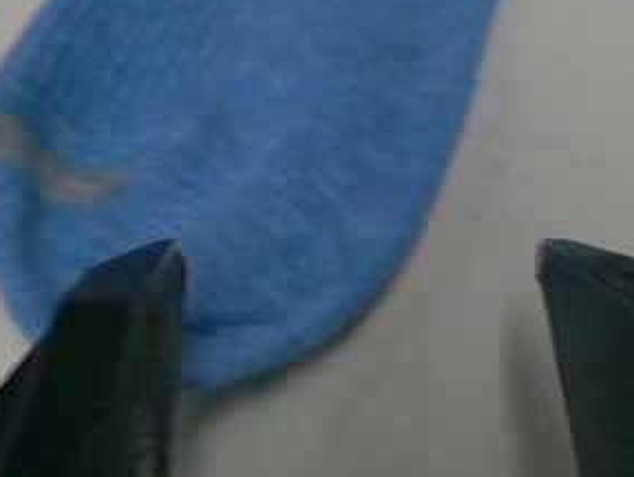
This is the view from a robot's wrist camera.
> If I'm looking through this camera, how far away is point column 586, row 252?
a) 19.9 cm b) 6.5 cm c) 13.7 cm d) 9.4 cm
d)
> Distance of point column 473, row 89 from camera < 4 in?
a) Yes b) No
b)
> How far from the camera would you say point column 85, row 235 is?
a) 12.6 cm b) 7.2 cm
a)
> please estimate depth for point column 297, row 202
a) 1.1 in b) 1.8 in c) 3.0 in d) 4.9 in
d)
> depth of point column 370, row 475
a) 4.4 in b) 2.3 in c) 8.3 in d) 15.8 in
a)
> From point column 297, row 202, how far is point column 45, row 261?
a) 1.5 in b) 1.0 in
a)
